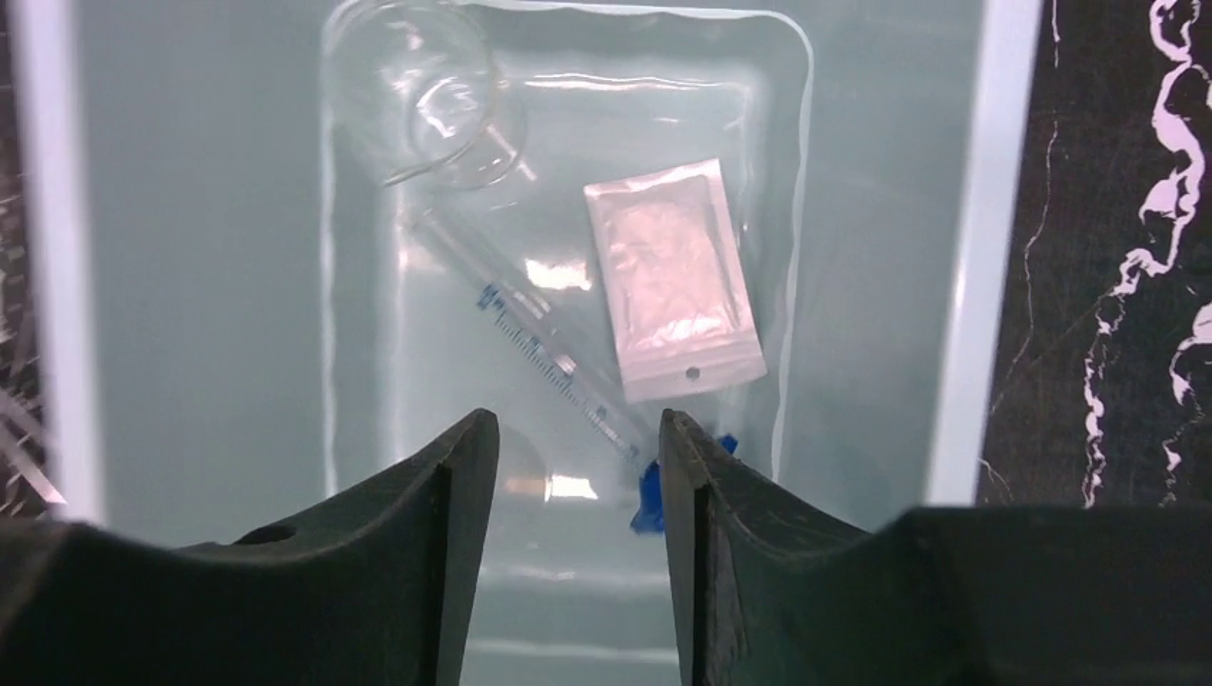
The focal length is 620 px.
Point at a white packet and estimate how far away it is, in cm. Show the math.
Location: (673, 286)
Opposite edges: (651, 175), (697, 393)
Span in the image = sqrt((697 - 651)**2 + (393 - 175)**2) = 223 px
Actual span ~ 9.8 cm
Depth = focal length * actual span / span in the image = 620 * 9.8 / 223 = 27.2 cm
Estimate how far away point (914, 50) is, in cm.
15.7
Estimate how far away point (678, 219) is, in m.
0.270
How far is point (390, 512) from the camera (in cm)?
8.3
